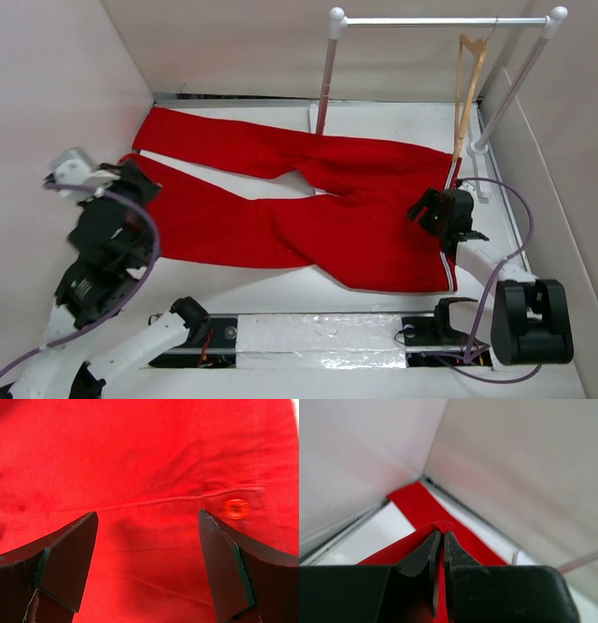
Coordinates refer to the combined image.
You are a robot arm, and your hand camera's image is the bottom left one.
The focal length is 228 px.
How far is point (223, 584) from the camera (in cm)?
9.7
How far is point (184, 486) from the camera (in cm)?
16.3
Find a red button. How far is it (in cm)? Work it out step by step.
Location: (237, 509)
Opposite edges: (224, 509), (249, 509)
Apparent size = 249 - 224 = 25 px
Physical size: about 1.6 cm
Distance = focal length * physical size / apparent size = 228 * 1.6 / 25 = 14.6 cm
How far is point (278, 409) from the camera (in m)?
0.142
